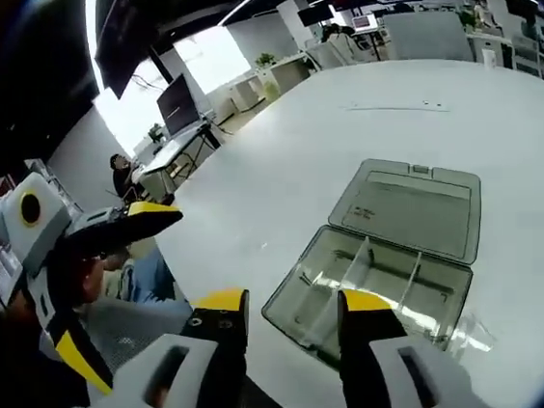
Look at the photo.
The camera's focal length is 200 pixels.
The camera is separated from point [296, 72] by 350 cm.
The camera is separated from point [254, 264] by 28 cm.
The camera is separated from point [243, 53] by 423 cm.
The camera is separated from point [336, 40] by 145 cm.
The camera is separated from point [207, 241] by 38 cm.
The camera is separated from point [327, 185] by 32 cm.
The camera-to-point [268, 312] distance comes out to 18 cm.
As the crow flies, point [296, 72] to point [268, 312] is 436 cm.
